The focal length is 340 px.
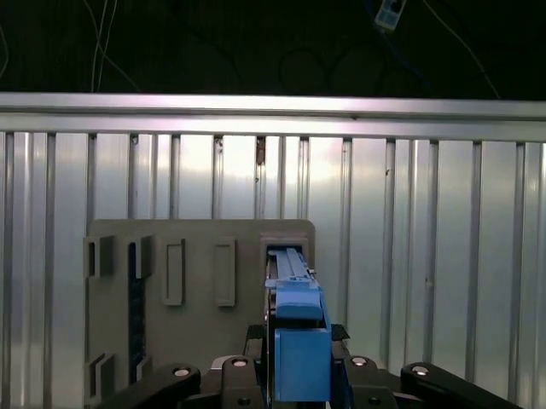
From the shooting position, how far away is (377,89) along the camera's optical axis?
44.06 inches

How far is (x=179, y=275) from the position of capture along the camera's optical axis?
0.979 ft

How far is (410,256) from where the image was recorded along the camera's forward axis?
1.022 feet

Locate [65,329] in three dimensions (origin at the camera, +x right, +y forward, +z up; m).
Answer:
(-0.196, 0.317, -0.114)

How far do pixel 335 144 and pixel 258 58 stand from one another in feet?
3.052

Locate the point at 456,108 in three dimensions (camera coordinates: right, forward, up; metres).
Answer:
(0.169, 0.306, 0.092)

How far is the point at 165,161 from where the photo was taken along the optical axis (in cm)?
31.5

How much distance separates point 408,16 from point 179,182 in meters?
1.148

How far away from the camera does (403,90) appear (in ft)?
3.670

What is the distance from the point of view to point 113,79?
3.742 feet

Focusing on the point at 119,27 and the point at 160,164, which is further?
the point at 119,27

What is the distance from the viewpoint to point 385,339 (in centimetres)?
31.3

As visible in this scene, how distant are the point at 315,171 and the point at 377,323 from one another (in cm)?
15.1

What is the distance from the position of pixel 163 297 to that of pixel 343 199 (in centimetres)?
18.4

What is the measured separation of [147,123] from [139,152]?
0.028 meters

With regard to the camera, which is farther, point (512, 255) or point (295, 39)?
point (295, 39)

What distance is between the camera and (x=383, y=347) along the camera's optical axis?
31.2cm

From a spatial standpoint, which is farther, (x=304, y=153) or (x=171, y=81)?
(x=171, y=81)

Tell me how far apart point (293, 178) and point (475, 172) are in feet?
0.553

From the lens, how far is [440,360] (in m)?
0.310

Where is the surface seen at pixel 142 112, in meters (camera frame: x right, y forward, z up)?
(-0.122, 0.316, 0.091)
